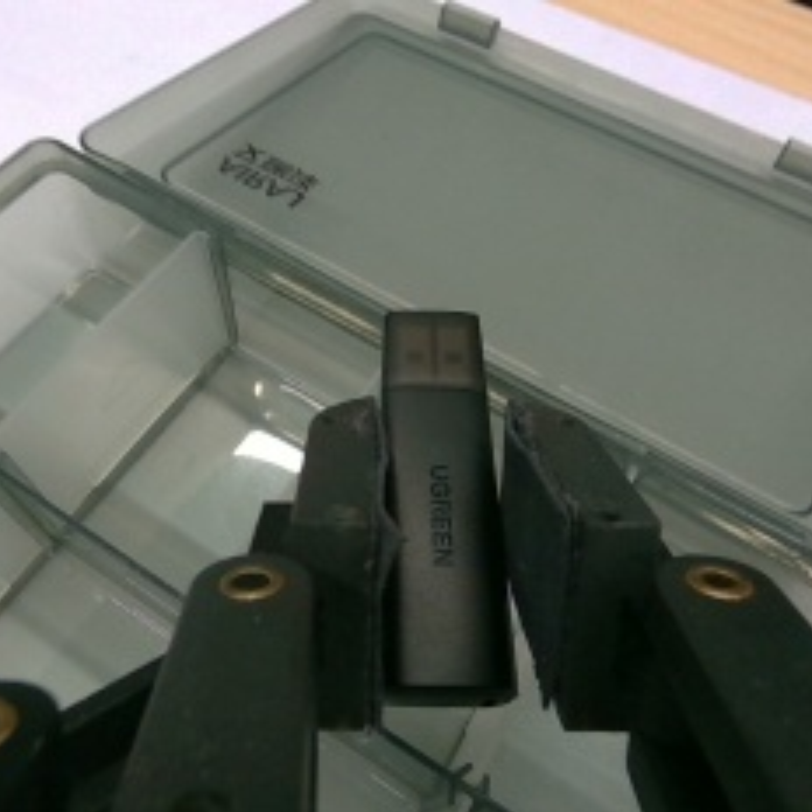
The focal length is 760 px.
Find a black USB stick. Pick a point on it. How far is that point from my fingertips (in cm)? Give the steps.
Where the fingertips would meet: pixel (436, 463), depth ≈ 11.2 cm
Black USB stick: pixel (446, 628), depth ≈ 8.4 cm
Forward = object depth − fingertip depth = 8.4 − 11.2 = -2.8 cm
Right of the fingertips ≈ -0.1 cm
Down from the fingertips ≈ 1.7 cm
Straight-line distance = √(forward² + right² + down²) = √((-2.8)² + (-0.1)² + 1.7²) = 3.3 cm
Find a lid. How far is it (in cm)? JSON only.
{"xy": [701, 278], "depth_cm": 20.7}
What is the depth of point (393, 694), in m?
0.083
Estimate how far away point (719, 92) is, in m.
0.250
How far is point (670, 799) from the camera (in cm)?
6.3
